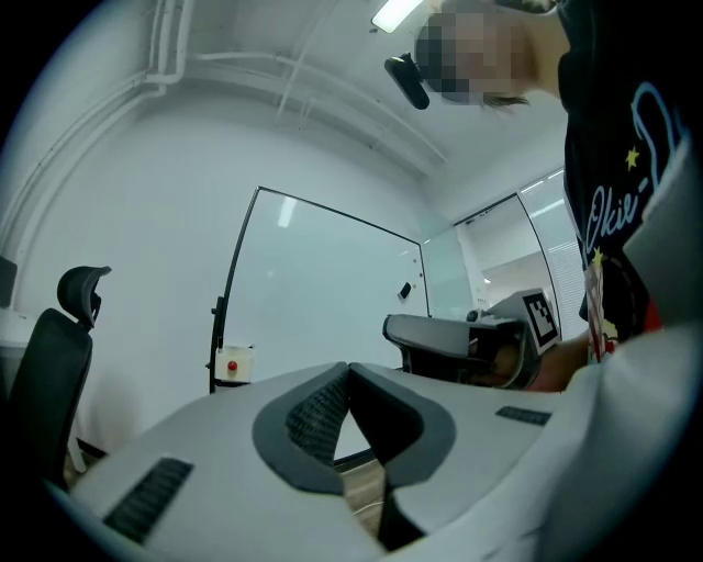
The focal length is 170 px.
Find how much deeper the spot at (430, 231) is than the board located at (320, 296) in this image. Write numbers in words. seventy-eight centimetres
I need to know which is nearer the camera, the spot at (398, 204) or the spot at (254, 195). the spot at (254, 195)
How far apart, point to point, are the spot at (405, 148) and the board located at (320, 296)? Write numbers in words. two hundred sixteen centimetres
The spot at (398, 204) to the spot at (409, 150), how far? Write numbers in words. eighty-four centimetres
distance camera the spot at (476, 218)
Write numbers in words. one hundred seventy-one centimetres
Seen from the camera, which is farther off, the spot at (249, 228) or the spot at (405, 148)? the spot at (405, 148)
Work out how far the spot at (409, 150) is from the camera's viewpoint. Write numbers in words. one hundred seventy-three centimetres
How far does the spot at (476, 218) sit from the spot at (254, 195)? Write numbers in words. two hundred twenty-eight centimetres
